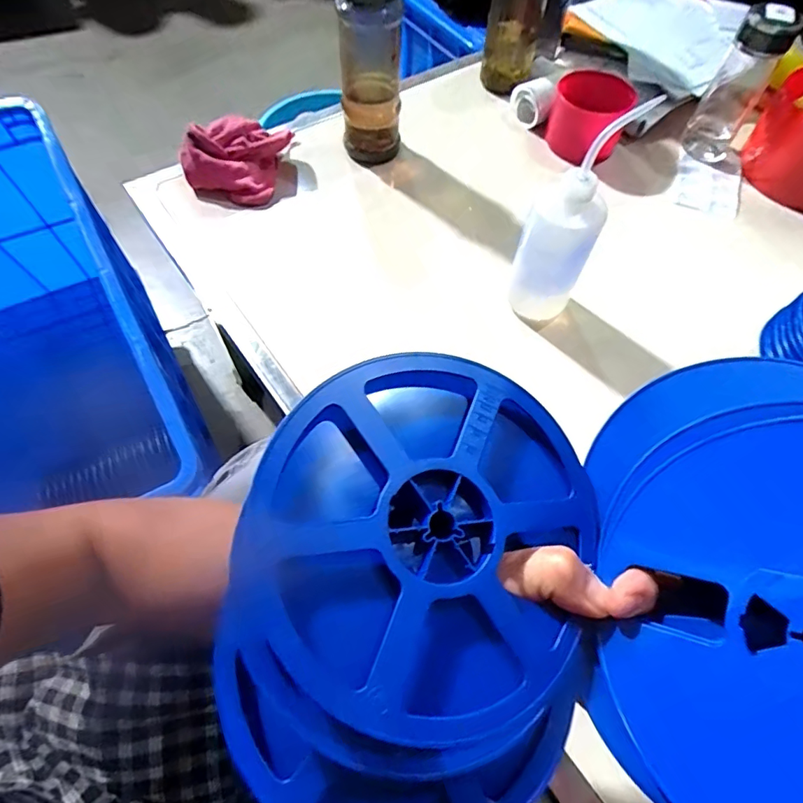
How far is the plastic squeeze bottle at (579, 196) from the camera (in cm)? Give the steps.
Edges: (638, 105), (532, 324)
Real size ≈ 23.7 cm
Size in pixels = √((638 − 532)² + (324 − 105)²) = 243 px
Focal length ≈ 510 px
Depth = focal length × real size ÷ size in pixels = 510 × 23.7 ÷ 243 = 49.7 cm
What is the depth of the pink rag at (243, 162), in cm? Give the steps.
Edges: (181, 144), (277, 174)
Real size ≈ 13.2 cm
Size in pixels = √((277 − 181)² + (174 − 144)²) = 101 px
Depth = focal length × real size ÷ size in pixels = 510 × 13.2 ÷ 101 = 66.7 cm
